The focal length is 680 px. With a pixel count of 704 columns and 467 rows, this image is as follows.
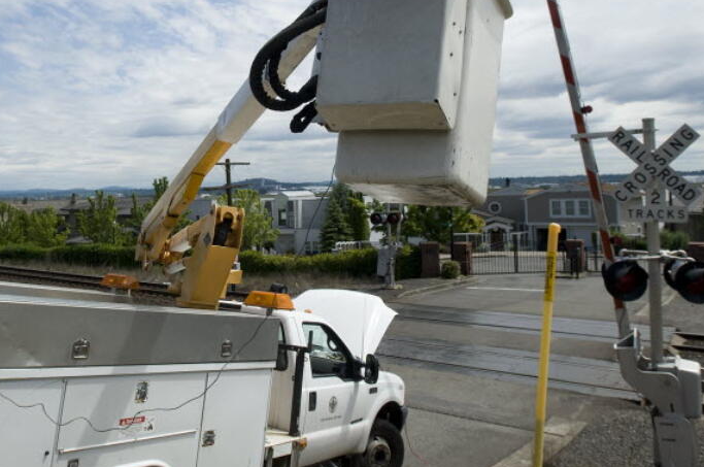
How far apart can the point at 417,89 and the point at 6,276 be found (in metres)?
23.6

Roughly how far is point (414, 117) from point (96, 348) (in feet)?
7.35

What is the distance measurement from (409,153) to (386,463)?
457 cm

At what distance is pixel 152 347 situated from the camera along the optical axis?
4.13 metres

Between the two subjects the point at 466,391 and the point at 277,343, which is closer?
the point at 277,343

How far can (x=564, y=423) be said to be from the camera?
956 cm

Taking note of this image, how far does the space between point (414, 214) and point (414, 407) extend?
24.5 metres

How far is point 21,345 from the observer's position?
3454mm

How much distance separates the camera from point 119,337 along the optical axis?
3.91 meters

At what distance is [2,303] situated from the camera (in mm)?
3336

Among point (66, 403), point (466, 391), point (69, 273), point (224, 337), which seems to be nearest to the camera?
point (66, 403)

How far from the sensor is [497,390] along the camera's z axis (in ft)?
36.8

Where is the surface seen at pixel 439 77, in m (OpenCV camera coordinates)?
(0.37, -0.68, 2.96)

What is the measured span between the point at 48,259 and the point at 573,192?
160 ft

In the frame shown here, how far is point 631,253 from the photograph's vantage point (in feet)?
22.1

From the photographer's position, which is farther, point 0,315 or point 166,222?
point 166,222

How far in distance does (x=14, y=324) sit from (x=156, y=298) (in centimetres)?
314

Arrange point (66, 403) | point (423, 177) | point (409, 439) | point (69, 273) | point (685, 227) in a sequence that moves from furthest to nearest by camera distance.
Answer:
point (685, 227), point (69, 273), point (409, 439), point (66, 403), point (423, 177)

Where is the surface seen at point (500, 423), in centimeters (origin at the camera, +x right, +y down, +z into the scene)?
(188, 245, 949)

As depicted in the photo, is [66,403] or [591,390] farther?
[591,390]

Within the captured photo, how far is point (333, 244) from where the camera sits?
4352 cm

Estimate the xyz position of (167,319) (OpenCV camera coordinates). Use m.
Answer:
(-1.17, 0.54, 4.20)

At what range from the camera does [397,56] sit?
9.94ft
